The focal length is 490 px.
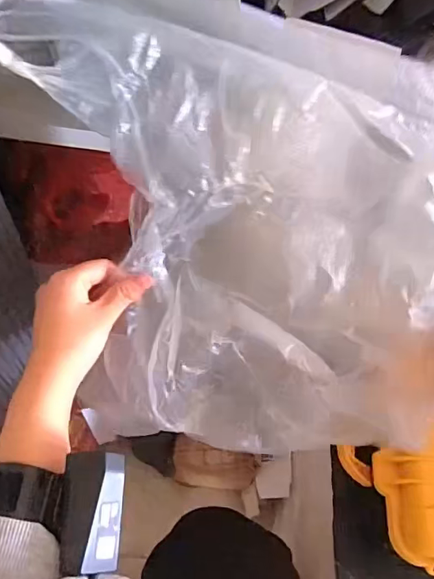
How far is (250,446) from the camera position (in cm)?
41.3

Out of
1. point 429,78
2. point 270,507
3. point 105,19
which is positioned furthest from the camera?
point 270,507

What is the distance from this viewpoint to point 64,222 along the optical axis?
2.616 feet

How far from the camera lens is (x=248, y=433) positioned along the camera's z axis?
41.0 cm

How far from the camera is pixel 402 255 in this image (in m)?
0.372

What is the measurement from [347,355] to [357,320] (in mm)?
28

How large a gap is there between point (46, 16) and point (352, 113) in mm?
207

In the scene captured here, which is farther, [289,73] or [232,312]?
[232,312]

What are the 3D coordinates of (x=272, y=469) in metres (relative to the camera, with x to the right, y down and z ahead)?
(0.073, 0.252, 0.651)

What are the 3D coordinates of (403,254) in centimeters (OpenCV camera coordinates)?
(13.2, -2.1, 37.1)

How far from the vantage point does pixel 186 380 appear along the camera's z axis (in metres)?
0.364

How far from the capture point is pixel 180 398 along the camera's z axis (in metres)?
0.364

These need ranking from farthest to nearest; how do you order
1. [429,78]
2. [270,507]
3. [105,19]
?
[270,507] > [429,78] > [105,19]

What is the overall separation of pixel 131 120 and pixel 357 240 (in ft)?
0.584

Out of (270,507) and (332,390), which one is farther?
(270,507)

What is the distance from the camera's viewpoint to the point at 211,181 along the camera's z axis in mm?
336

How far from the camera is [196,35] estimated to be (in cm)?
33.1

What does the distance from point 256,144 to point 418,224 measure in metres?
0.127

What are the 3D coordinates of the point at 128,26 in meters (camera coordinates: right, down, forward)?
(-0.057, -0.159, 0.325)

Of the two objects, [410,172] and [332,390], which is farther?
[332,390]

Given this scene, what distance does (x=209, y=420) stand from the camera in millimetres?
388

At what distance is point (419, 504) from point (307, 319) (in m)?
0.307

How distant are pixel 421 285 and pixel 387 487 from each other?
30.8 cm
